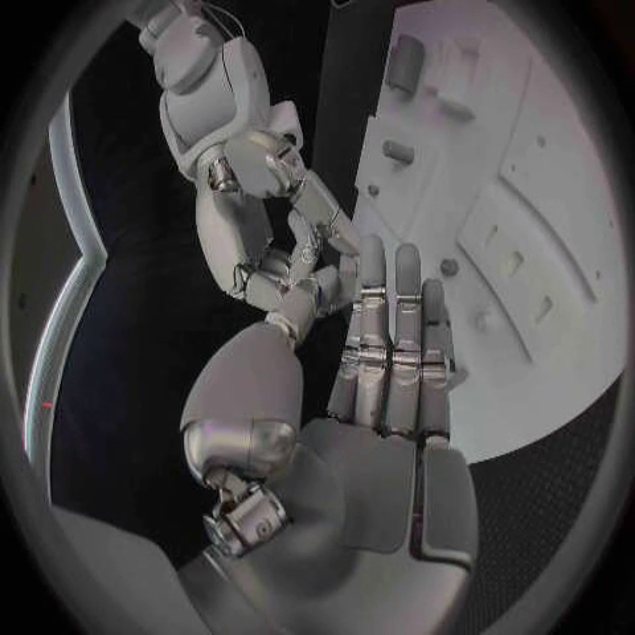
<question>What's the z-distance of point (392,200) from the camera? (Unit: meters) Leave out the unit.</question>
<answer>0.221</answer>
<question>Which is closer: point (386,229), point (463,229)?</question>
<answer>point (463,229)</answer>
<question>How far does the camera sit from point (379,218)? (Unit: meters) Leave out the unit.</question>
<answer>0.273</answer>
<question>depth of point (355,155)
(Unit: meters) Leave out the unit.</question>
<answer>0.310</answer>
<question>Give me the direct distance from point (463,229) to point (392,200). (Unit: meters) Leave out the unit.</question>
<answer>0.113</answer>
<question>What distance is point (364,172) from the camera at? (Unit: meters) Leave out the unit.</question>
<answer>0.264</answer>
